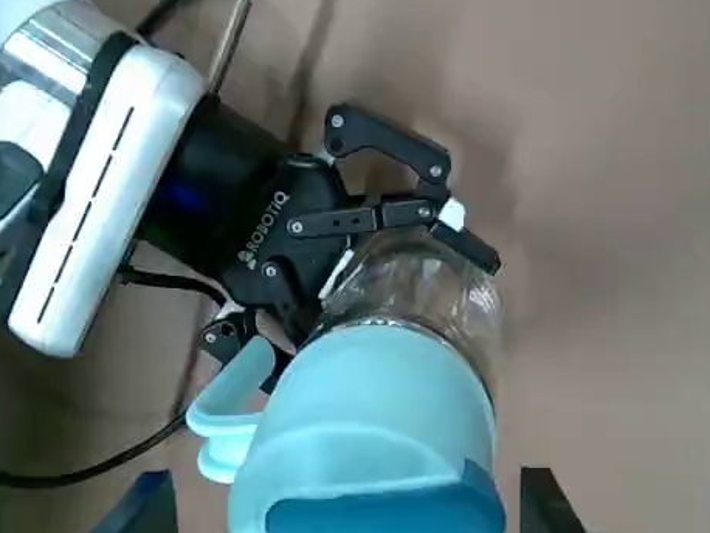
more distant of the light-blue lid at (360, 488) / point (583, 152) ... Point (583, 152).
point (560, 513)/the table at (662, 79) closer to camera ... Point (560, 513).
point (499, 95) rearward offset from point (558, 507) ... 0.183 m.
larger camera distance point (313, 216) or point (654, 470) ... Point (654, 470).
